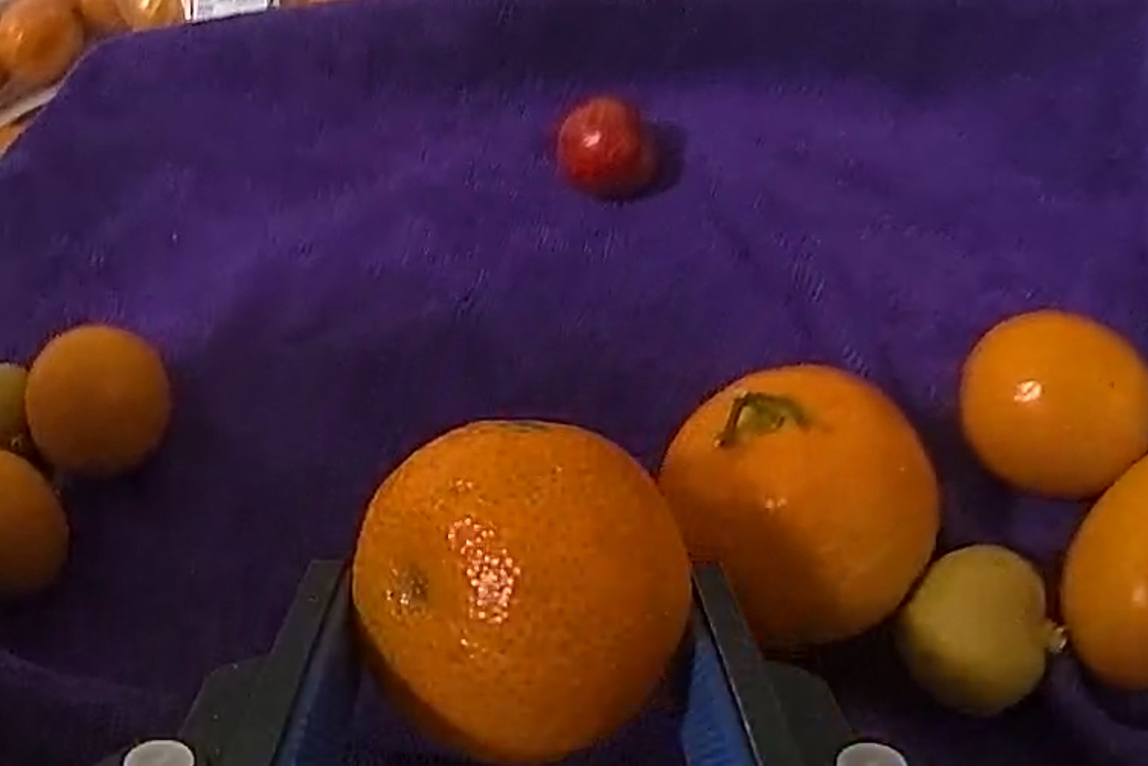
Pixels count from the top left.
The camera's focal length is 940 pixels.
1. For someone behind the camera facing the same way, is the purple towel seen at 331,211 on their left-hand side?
yes
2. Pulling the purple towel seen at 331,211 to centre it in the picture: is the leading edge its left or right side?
right
